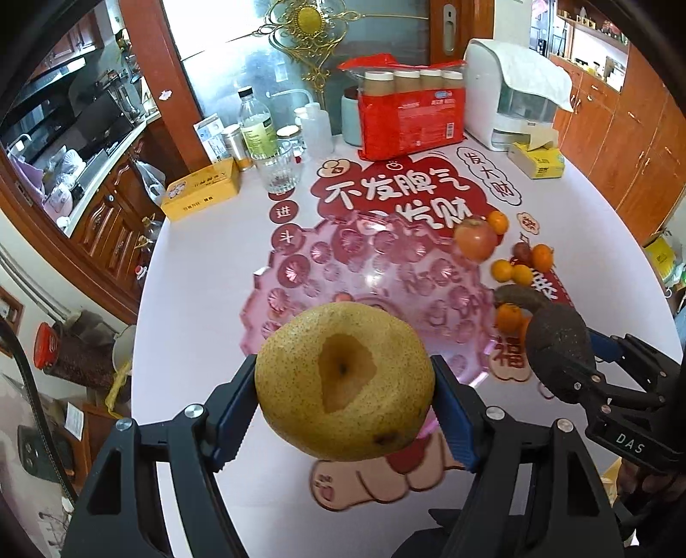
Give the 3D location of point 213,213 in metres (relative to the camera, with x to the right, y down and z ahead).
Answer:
(-0.266, -0.162, 0.488)

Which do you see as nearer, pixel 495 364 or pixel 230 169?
pixel 495 364

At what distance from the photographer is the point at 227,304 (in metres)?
0.372

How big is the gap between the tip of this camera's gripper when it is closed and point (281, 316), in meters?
0.194

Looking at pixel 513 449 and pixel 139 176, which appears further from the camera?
pixel 139 176

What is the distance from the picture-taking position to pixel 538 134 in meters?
0.403

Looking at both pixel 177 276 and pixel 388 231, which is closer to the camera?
pixel 388 231

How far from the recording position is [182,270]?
1.378 feet

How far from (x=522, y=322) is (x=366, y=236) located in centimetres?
23.9

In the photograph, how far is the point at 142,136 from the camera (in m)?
1.226

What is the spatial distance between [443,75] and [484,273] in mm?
444

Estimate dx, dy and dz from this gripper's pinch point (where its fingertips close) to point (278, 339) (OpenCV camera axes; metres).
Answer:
(-0.023, -0.017, -0.038)

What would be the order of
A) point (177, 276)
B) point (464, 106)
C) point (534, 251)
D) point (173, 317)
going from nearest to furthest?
point (534, 251) → point (173, 317) → point (177, 276) → point (464, 106)

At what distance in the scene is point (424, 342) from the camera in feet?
1.012

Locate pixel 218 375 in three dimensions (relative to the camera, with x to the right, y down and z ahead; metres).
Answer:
(-0.167, 0.113, 0.317)

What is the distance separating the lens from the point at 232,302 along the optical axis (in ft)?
1.224

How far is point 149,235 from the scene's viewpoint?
4.179 feet

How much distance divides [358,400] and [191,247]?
19.13 inches

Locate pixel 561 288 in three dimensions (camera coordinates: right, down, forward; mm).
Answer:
(362, -4, 323)

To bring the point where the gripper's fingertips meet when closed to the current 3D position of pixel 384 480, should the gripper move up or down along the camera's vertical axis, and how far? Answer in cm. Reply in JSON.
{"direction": "down", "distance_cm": 17.5}

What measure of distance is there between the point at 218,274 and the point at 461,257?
14.36 inches

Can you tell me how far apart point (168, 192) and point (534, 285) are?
0.754 meters

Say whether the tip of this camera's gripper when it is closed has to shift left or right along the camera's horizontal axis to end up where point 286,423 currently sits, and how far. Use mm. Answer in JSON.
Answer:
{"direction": "left", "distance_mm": 19}

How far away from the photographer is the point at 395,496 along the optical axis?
224 mm

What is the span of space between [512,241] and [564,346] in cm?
31.6

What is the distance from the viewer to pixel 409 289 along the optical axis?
13.27 inches

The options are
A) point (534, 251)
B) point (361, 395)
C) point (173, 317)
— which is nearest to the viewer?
point (361, 395)
